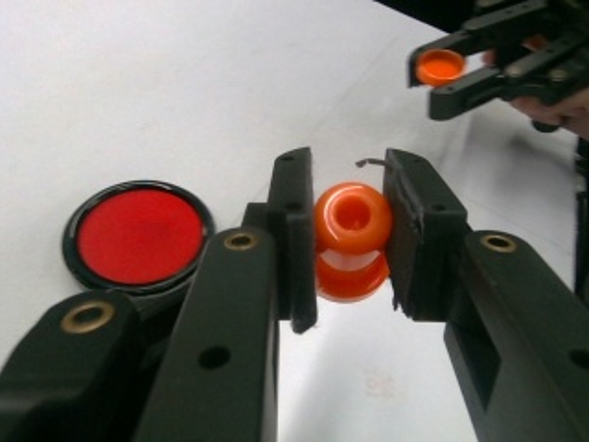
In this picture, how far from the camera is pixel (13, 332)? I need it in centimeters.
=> Roughly 17.3 cm.
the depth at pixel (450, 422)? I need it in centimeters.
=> Estimated at 17.9 cm.
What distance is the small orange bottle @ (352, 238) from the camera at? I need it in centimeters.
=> 9.6 cm from the camera.
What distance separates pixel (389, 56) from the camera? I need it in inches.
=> It's about 14.9 in away.
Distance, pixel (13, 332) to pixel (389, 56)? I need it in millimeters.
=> I'd say 358 mm.
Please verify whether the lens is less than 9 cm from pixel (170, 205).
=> no
